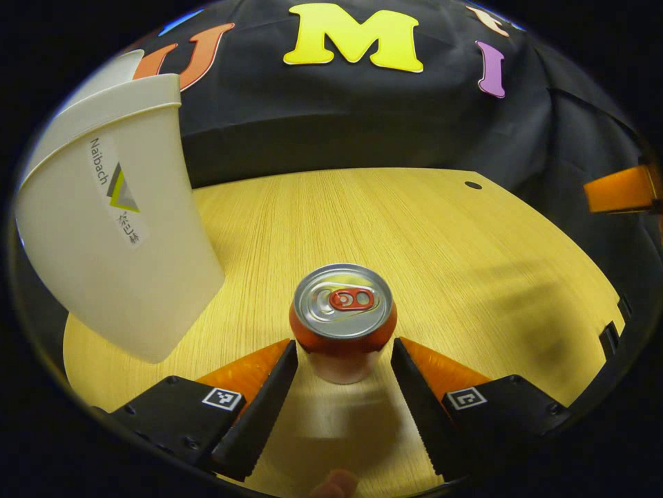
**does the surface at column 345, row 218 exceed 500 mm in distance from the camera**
No

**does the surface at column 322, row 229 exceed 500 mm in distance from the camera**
No

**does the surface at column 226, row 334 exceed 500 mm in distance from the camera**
No

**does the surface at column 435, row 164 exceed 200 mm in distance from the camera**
Yes

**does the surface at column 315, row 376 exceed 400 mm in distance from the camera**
No

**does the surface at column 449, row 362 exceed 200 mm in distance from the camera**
No

